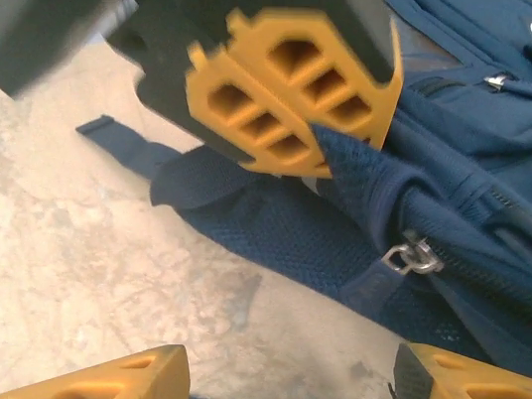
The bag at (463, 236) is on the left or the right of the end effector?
Right, as far as I can tell.
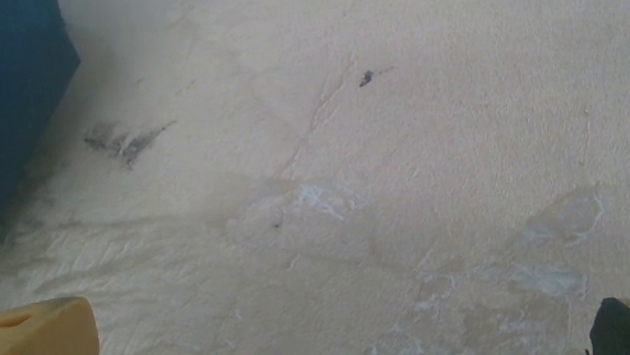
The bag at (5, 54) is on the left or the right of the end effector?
Left, as far as I can tell.
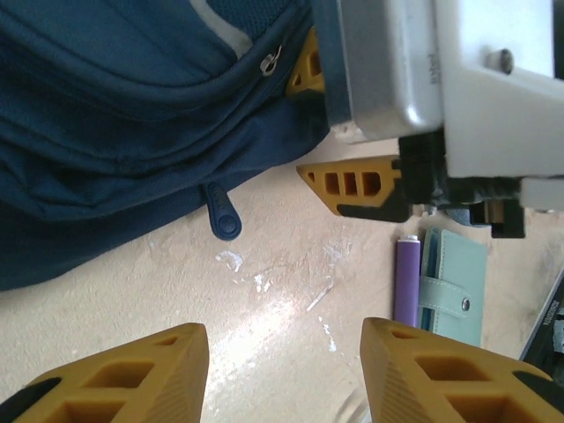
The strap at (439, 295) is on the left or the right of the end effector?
Right, as far as I can tell.
